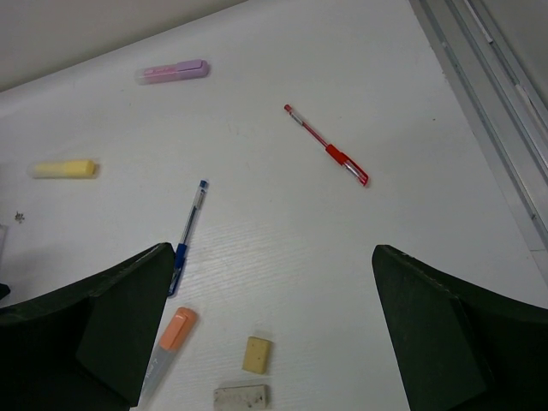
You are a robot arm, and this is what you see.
If the gripper's lateral error is its position minus the red pen at 339,156's, with rightward positive in the camera view, is that error negative or positive?
a) positive
b) negative
Answer:
b
Tap the blue pen at 202,188 on its right side, camera view. Does the blue pen at 202,188 end up farther or closer, relative to the red pen at 339,156?
a) farther
b) closer
Answer:
a
From the camera's perspective, if the gripper moves sideways to knock the blue pen at 202,188 aside, is the gripper side farthest from the blue pen at 202,188 its right or left?
a) left
b) right
Answer:
b
